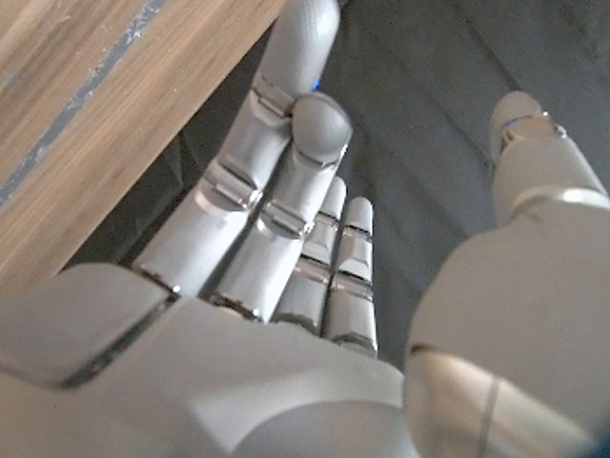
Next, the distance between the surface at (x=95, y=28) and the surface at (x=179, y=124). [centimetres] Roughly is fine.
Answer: 27 cm
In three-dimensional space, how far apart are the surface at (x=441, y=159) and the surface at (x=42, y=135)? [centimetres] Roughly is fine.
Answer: 44 cm
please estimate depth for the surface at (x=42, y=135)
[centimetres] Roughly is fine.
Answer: 28 cm
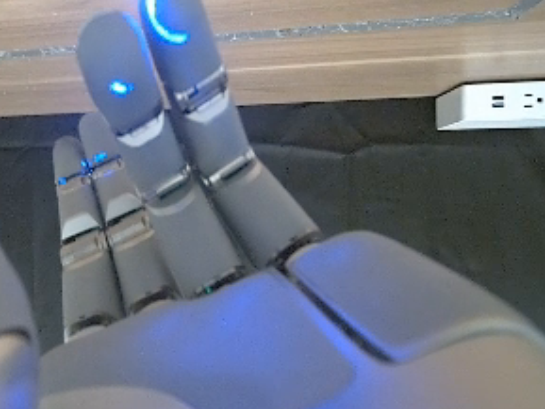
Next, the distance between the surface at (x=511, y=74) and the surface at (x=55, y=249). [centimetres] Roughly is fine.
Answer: 65 cm
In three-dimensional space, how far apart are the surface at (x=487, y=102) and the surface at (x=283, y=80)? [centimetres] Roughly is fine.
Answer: 26 cm
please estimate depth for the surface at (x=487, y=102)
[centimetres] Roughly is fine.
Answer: 63 cm
